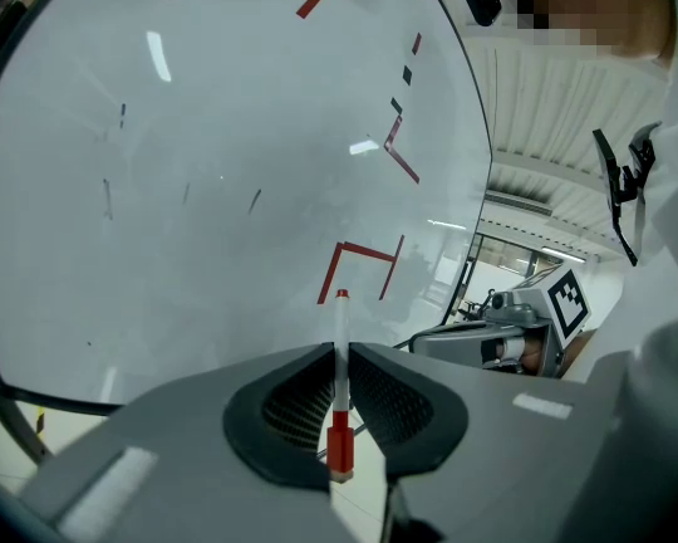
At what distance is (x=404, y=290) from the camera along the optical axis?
40.2 centimetres

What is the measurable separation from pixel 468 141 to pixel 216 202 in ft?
2.136

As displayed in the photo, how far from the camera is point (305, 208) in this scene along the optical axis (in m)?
0.177

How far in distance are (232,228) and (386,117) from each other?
9.00 inches

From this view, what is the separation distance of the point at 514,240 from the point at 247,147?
5.881 meters

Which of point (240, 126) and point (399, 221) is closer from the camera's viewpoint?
point (240, 126)

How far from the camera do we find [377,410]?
7.9 cm

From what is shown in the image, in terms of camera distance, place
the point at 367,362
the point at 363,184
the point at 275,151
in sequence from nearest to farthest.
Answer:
the point at 367,362, the point at 275,151, the point at 363,184

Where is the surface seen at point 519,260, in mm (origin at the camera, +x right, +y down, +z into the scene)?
(4820, -174, 3900)

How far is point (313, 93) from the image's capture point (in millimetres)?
132

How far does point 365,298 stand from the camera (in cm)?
30.6

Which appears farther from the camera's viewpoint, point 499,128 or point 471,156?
point 499,128

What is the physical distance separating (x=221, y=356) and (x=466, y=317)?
4935 millimetres

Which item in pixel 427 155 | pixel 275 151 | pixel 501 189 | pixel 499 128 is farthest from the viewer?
pixel 501 189

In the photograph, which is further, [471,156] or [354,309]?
[471,156]

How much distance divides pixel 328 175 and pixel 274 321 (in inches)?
6.55

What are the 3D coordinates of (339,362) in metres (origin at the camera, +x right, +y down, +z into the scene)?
(0.000, 0.056, 0.112)

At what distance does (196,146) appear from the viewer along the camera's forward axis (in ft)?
0.323

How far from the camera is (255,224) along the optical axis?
0.151m

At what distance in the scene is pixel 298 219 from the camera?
17.7 cm

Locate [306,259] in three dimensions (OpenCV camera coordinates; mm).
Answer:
(-34, -13, 201)

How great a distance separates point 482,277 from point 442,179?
5658 mm

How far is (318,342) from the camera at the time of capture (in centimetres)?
26.4
